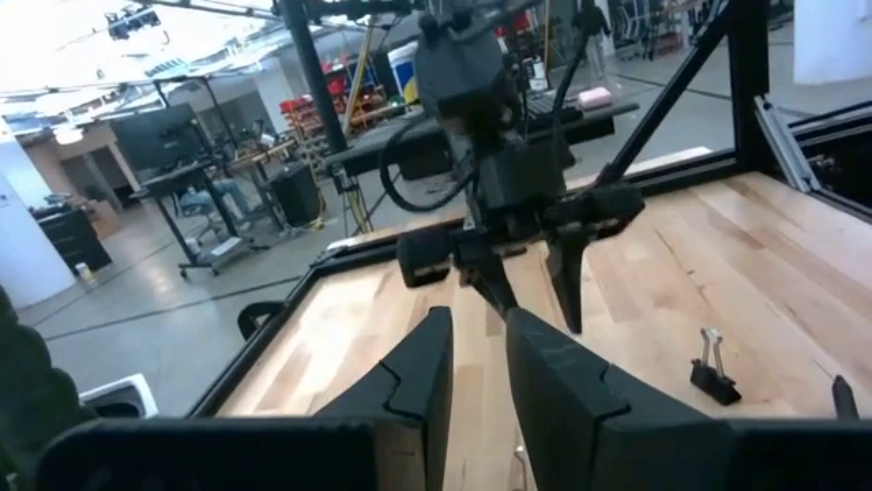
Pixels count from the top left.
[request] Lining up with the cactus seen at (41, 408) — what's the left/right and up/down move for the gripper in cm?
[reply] 24.0 centimetres left and 11.6 centimetres down.
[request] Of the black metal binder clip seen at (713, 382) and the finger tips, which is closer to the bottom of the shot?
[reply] The black metal binder clip seen at (713, 382) is closer to the bottom edge than the finger tips.
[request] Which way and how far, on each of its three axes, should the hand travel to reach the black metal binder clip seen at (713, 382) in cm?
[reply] 18.9 centimetres right, 14.5 centimetres down and 17.2 centimetres forward to get there.
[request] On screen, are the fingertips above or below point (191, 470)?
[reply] In the photo, the fingertips are above point (191, 470).
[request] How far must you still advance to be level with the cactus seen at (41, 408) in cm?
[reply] Looks like 10.8 centimetres.
